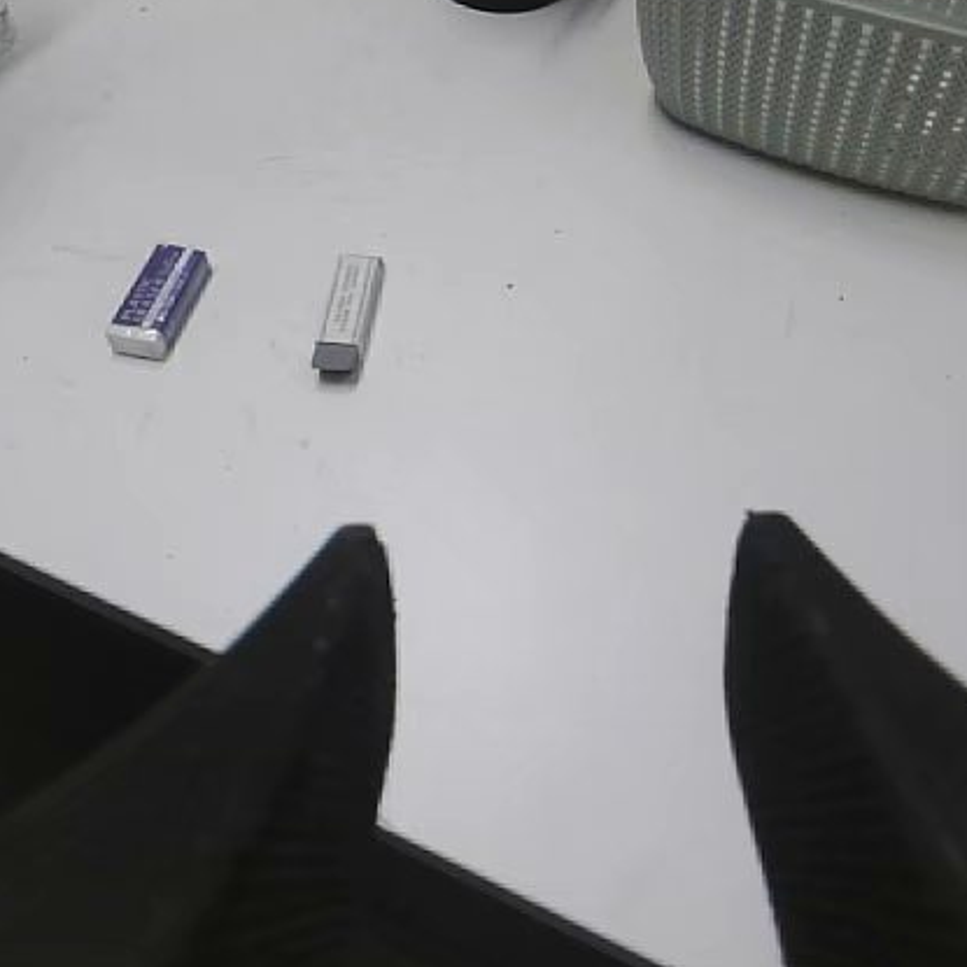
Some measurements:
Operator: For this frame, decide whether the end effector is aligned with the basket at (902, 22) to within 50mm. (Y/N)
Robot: N.
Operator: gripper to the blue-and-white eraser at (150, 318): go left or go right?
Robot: I'd say left.
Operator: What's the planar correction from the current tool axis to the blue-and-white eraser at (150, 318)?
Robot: You'd move 146mm left and 82mm down.
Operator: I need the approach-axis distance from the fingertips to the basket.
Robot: The basket: 319mm.
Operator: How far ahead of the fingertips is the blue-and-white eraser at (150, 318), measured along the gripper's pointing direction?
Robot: About 291mm.
